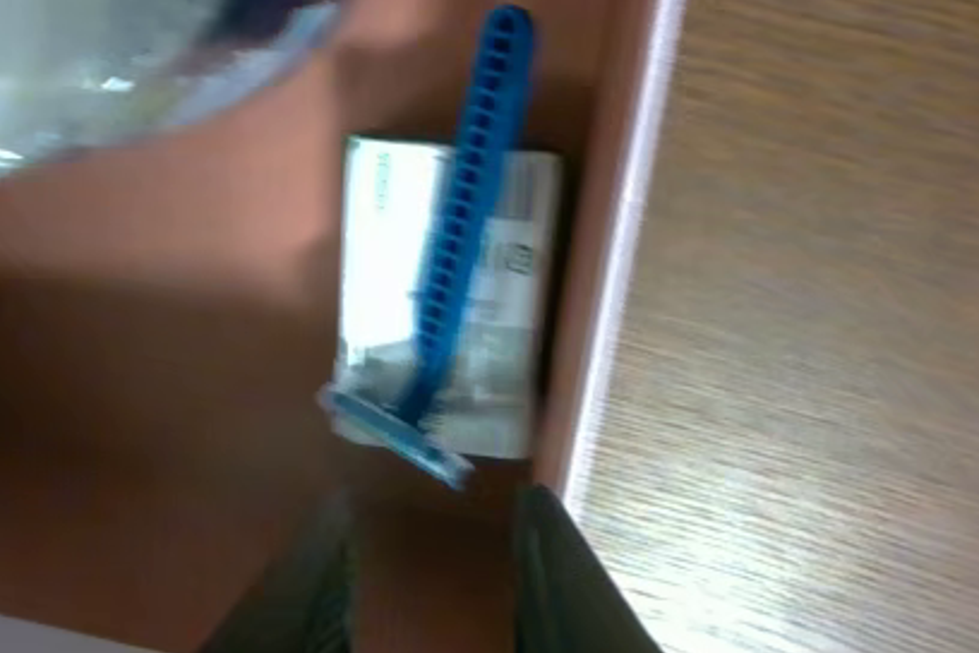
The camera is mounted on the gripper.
how far is the container located at [15, 445] off the gripper centerline, left or right in millimeters? Format: JSON Count right as positive. -> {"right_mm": -135}
Robot, how far forward along the approach axis is the container located at [15, 445] from your fingertips in millimeters? Format: JSON -> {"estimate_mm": 138}
